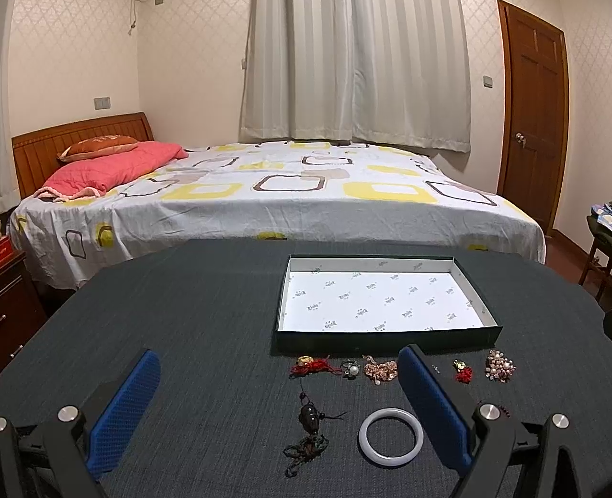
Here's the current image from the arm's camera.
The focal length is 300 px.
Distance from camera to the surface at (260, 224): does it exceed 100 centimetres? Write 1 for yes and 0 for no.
0
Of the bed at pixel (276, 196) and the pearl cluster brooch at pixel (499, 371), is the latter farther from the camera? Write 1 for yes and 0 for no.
0
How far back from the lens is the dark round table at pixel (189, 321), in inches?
16.6
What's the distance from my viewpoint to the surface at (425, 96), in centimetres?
174.8
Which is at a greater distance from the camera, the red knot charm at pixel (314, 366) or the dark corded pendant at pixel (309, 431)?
red knot charm
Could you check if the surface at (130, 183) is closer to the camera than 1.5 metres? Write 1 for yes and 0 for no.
1
